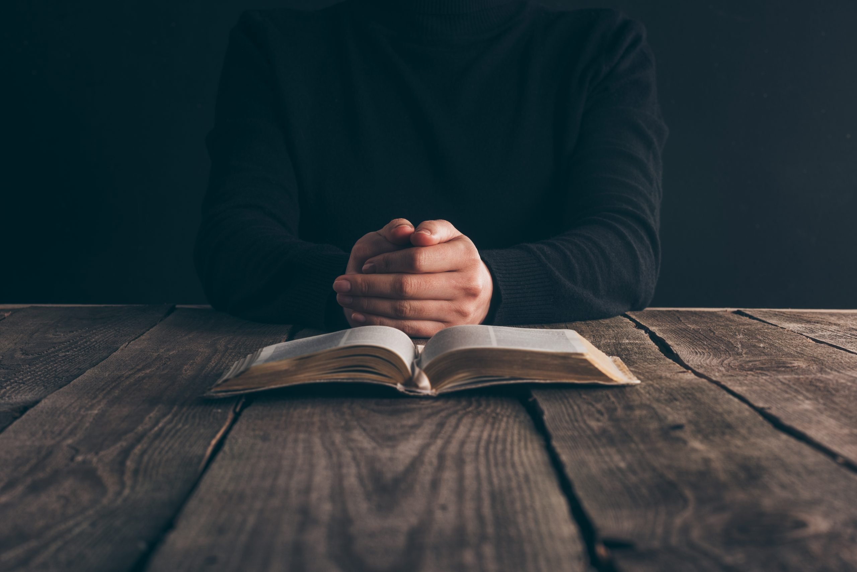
[request] camera-to-surface at (495,292) minus camera-to-open book at (429,359) in inches? Use a full sentence.
[reply] The surface at (495,292) is more remote from the camera than the open book at (429,359) by 7.0 inches.
[request] distance camera the surface at (380,275)
(in inches) Use a full sentence.
[reply] The surface at (380,275) sits 27.3 inches from the camera.
[request] What's the distance from my viewpoint to the surface at (455,310) in inches? Use a full sentence.
[reply] The depth of the surface at (455,310) is 27.6 inches.
[request] Estimate the camera's range to the surface at (607,310). (in inches) Use a full sentence.
[reply] The estimated depth of the surface at (607,310) from the camera is 31.0 inches.
[request] Determine the distance from the surface at (380,275) to the open book at (429,359). (in inches) Use a full sentence.
[reply] The Euclidean distance from the surface at (380,275) to the open book at (429,359) measures 6.0 inches.
[request] how far between the surface at (455,310) and the surface at (495,292)
(in inches) Use a full sentence.
[reply] The real-world distance between the surface at (455,310) and the surface at (495,292) is approximately 2.0 inches.
